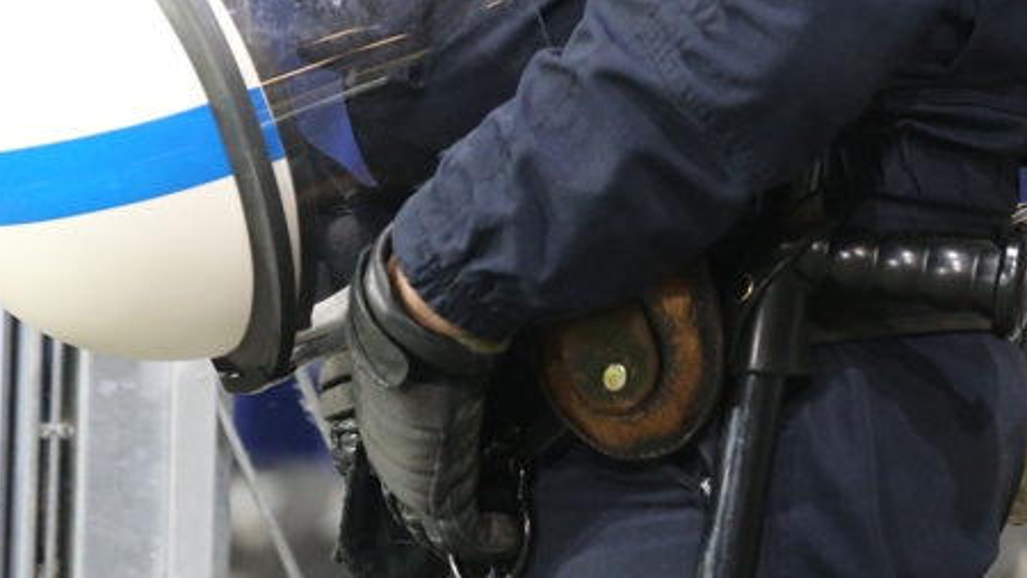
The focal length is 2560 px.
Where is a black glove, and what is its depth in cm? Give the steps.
Position in the image: (421, 419)
Edges: (364, 254), (471, 560)
Size in pixels = √((471 − 364)² + (560 − 254)²) = 324 px
Real size ≈ 16.9 cm
Depth = focal length × real size ÷ size in pixels = 2560 × 16.9 ÷ 324 = 133.5 cm
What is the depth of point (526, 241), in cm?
125.7
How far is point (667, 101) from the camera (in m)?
1.23
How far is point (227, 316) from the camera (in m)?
1.36
